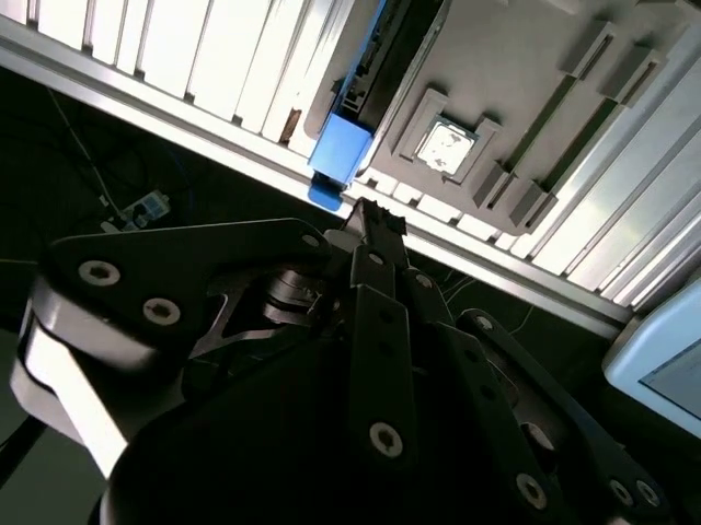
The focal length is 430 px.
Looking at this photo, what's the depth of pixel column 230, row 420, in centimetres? 6.4
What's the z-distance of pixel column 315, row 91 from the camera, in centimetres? 32.3
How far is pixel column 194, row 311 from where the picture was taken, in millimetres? 75
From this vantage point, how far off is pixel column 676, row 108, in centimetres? 32.0
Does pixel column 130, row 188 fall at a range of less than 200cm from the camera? Yes
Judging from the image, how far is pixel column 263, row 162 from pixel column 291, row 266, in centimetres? 27.4
